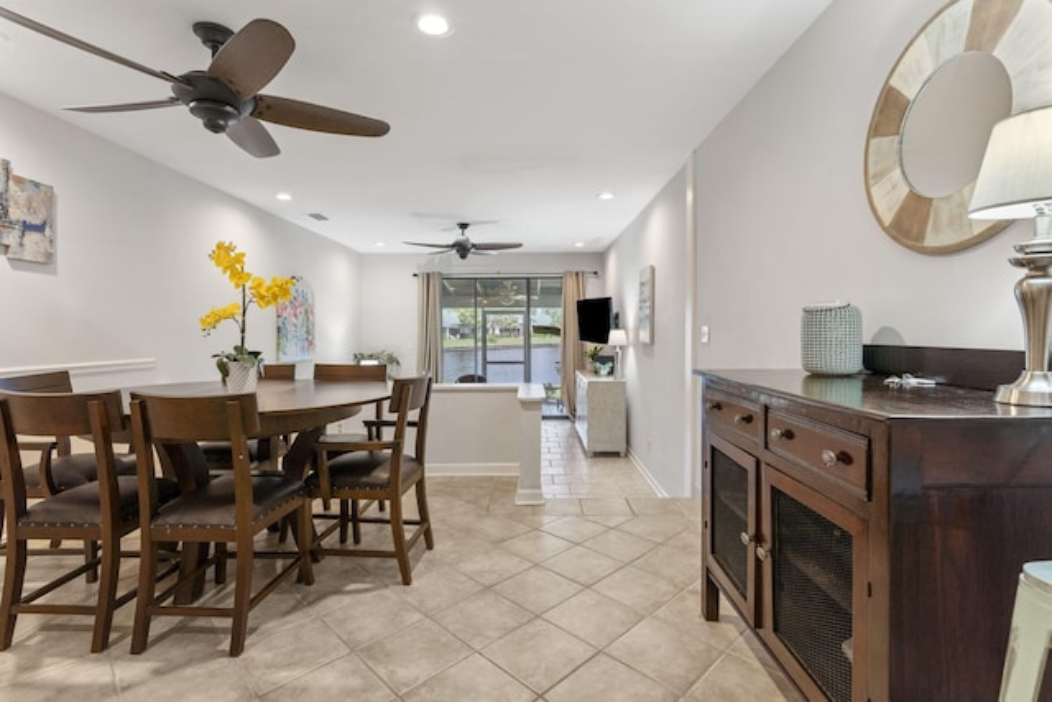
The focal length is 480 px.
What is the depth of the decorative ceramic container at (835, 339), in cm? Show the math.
Opposite edges: (831, 303), (831, 376)
Actual span ≈ 22.5 cm
Span in the image = 376 - 303 = 73 px
Depth = focal length × actual span / span in the image = 480 × 22.5 / 73 = 147.9 cm
